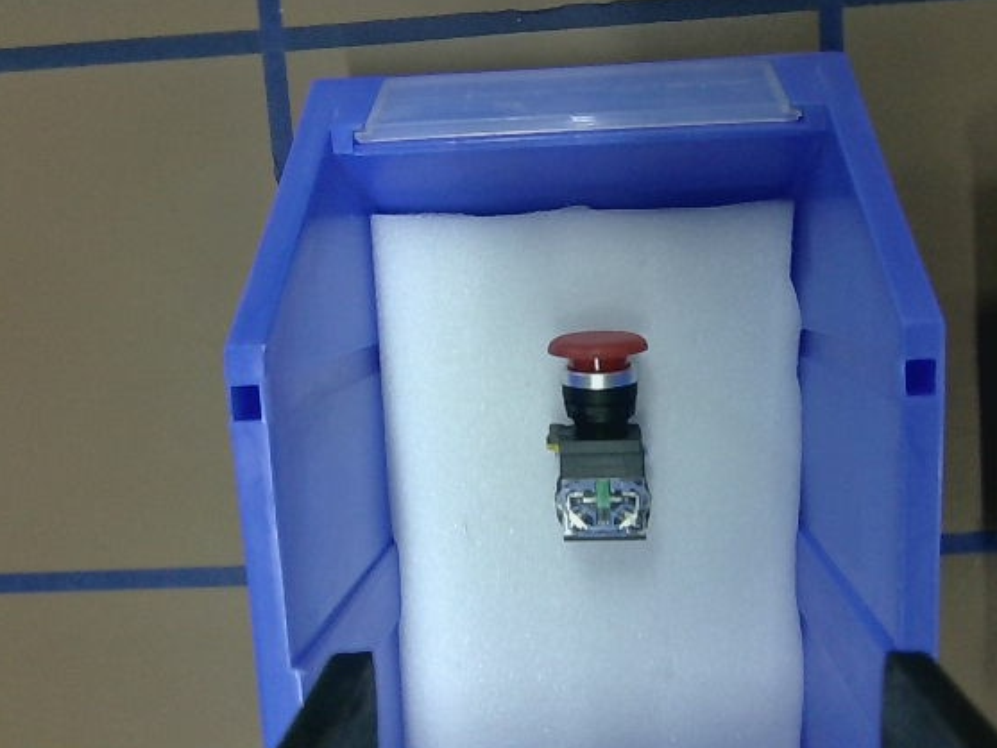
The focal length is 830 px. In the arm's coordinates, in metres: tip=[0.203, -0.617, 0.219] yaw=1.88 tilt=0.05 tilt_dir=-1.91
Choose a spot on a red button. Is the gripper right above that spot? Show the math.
Red button: at (598, 439)
Where the gripper would land: (623, 487)
Offset right in the picture: about -0.009 m
Offset up in the picture: about 0.019 m
Picture right, in the arm's axes = (cos(yaw), sin(yaw)) = (cos(1.88), sin(1.88)) = (-0.304, 0.953)
Picture up, in the arm's axes = (-sin(yaw), cos(yaw)) = (-0.953, -0.304)
Move = offset right * picture right + offset up * picture up = -0.009 * (-0.304, 0.953) + 0.019 * (-0.953, -0.304) = (-0.015, -0.014) m
Target = tip + move = (0.203, -0.617) + (-0.015, -0.014) = (0.188, -0.631) m
Length of the move = sqrt((-0.015)^2 + (-0.014)^2) = 0.021 m
Lined up (within 0.02 m)? 0.021 >= 0.02, so no
